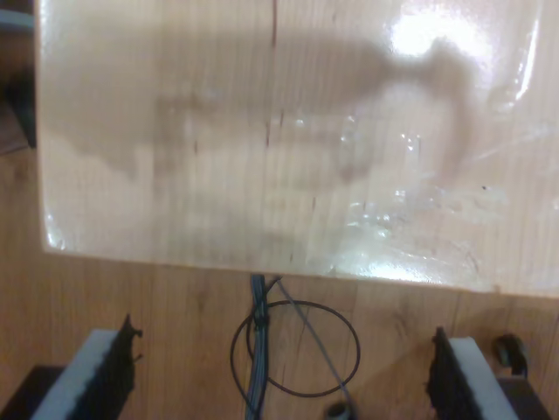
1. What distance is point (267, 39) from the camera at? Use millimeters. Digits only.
191
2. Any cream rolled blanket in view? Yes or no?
No.
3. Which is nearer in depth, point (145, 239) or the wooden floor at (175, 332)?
point (145, 239)
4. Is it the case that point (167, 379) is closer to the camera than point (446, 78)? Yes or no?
No.
